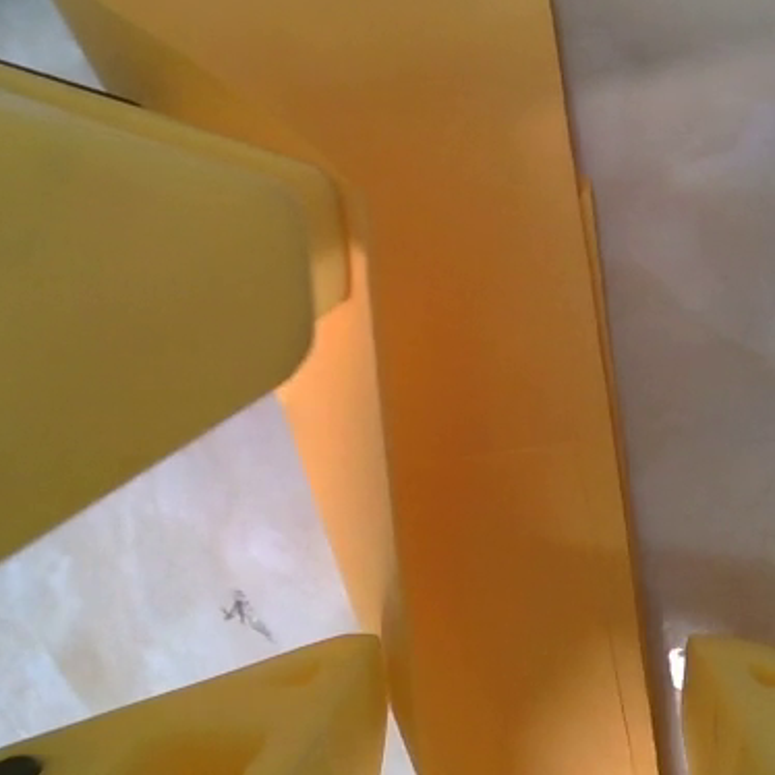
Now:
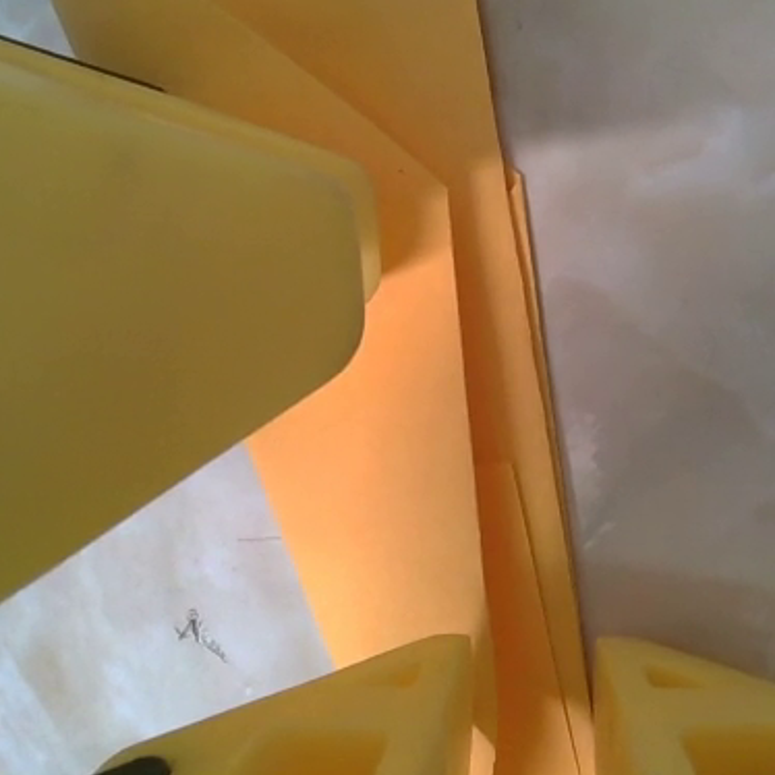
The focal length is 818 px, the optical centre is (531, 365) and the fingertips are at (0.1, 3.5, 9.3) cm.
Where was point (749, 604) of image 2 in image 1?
out of view
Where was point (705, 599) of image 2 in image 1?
[748, 554]
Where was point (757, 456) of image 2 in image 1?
out of view
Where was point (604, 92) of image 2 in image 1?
[651, 93]
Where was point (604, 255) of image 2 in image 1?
[651, 240]
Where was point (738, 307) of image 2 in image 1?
[772, 282]
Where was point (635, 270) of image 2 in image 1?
[679, 252]
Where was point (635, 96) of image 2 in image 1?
[678, 96]
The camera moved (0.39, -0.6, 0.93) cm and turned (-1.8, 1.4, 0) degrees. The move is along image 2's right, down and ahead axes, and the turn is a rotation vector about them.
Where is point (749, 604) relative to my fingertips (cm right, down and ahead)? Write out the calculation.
Match in image 1: out of view, so can't triangulate
Depth ≈ 8.0 cm
Right of the camera = (x - centre x) * depth / focal length = (749 - 531) * 8.0 / 818 = 2.1 cm
Down from the camera = (y - centre y) * depth / focal length = (604 - 365) * 8.0 / 818 = 2.3 cm
From the fingertips = (right, down, depth) - fingertips = (2.1, 2.3, 8.0) - (0.1, 3.5, 9.3) = (2.0, -1.2, -1.3) cm
If I closed now, would that point be between the fingertips? maybe
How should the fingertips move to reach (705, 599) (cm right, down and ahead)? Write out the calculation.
Match in image 1: (748, 554)
Lens distortion: small
Corrected for the turn = (748, 554) rotated by (1.8, -1.4, 0) degrees = (725, 526)
Disparity in y = 526 - 599 = -73 px
Pixels from centre = 526 - 365 = 161 px
Depth = (focal length * move down - pixels from centre * move ahead) / disparity = (818 * (-0.6) - 161 * 0.93) / (-73) = (-490.8 - 149.73) / (-73) = -640.53 / (-73) = 8.8 cm
Right of the camera = (x - centre x) * depth / focal length = (705 - 531) * 8.8 / 818 = 1.9 cm
Down from the camera = (y - centre y) * depth / focal length = (599 - 365) * 8.8 / 818 = 2.5 cm
From the fingertips = (right, down, depth) - fingertips = (1.9, 2.5, 8.8) - (0.1, 3.5, 9.3) = (1.8, -1.0, -0.5) cm
If I closed now, would that point be between the fingertips? maybe
